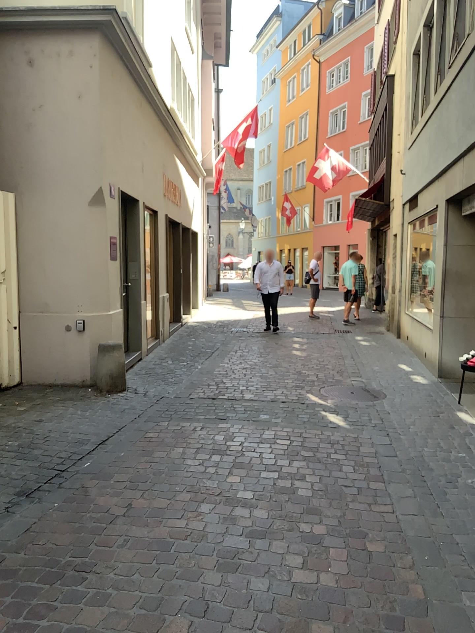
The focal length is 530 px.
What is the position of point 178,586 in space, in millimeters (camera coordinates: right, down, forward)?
(-262, 1178, 2305)

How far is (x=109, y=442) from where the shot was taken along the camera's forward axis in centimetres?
417

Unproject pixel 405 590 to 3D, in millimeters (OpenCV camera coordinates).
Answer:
(733, 1213, 2330)

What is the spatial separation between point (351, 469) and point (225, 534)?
4.14ft

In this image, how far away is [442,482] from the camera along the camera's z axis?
11.5 ft

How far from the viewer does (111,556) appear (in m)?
2.54

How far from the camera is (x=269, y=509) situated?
3.05 meters

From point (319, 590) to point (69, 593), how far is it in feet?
3.51

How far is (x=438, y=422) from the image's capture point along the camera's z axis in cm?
478

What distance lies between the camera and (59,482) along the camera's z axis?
3430 mm

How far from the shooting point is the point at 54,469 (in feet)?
11.9

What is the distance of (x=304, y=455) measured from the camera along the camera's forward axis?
156 inches

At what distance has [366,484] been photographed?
3.44 meters

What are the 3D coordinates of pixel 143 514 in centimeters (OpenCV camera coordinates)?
(-53, 112, 297)

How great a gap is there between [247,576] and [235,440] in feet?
6.19
